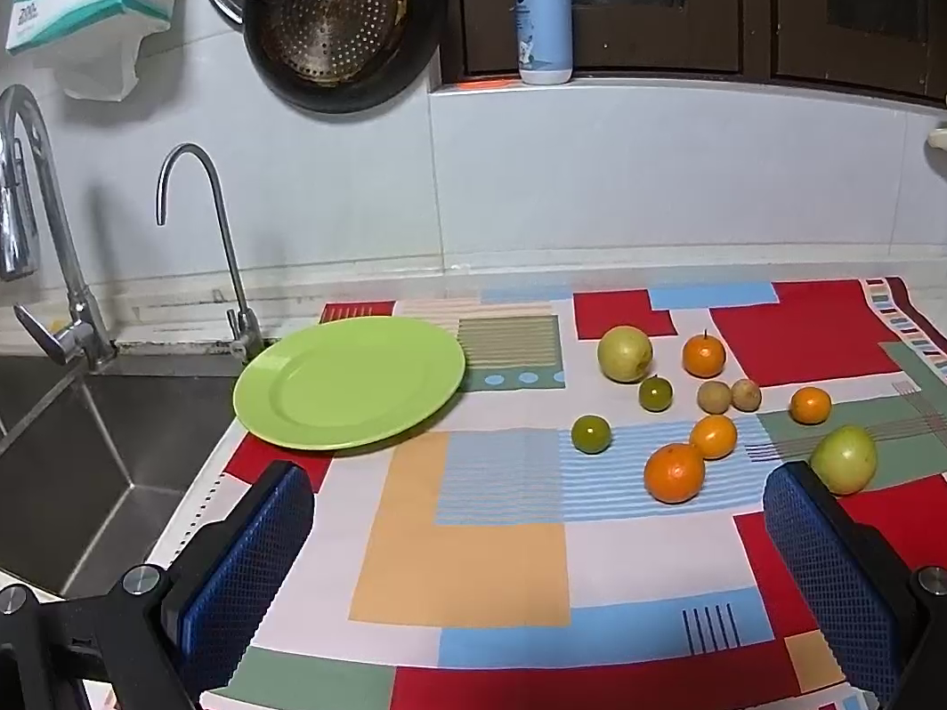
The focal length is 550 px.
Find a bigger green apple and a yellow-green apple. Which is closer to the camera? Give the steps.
Bigger green apple: at (845, 459), depth ~ 32.4 cm
Yellow-green apple: at (625, 355), depth ~ 46.9 cm
Comparison: 32.4 < 46.9
Closer: bigger green apple
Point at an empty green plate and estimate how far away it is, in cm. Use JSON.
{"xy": [349, 381], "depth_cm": 49.1}
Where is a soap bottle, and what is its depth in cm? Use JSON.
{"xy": [542, 8], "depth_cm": 51.6}
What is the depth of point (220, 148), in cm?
56.0
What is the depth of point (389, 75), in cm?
51.1
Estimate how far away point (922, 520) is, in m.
0.299
